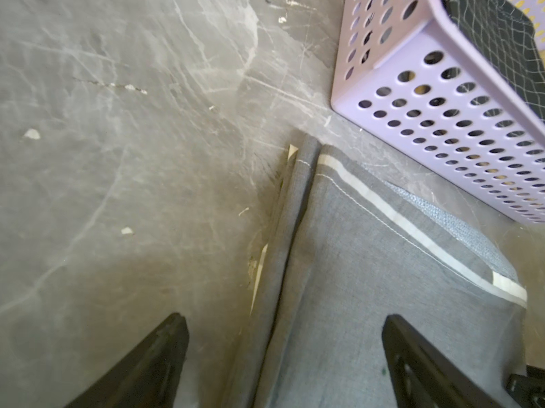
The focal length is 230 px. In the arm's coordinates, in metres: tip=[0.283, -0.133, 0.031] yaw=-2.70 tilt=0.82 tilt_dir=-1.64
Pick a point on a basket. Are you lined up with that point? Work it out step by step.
Basket: at (449, 116)
Spot straight below the gripper: (267, 318)
Gap right in the picture ≈ 0.111 m
Gap up in the picture ≈ 0.110 m
Picture right, in the arm's axes = (cos(yaw), sin(yaw)) = (cos(-2.70), sin(-2.70)) = (-0.904, -0.427)
Picture up, in the arm's axes = (-sin(yaw), cos(yaw)) = (0.427, -0.904)
Move = gap right * picture right + gap up * picture up = 0.111 * (-0.904, -0.427) + 0.110 * (0.427, -0.904) = (-0.053, -0.147) m
Goal = tip + move = (0.283, -0.133) + (-0.053, -0.147) = (0.230, -0.280) m
Length of the move = sqrt((-0.053)^2 + (-0.147)^2) = 0.156 m
Lined up (within 0.02 m)? 0.156 >= 0.02, so no
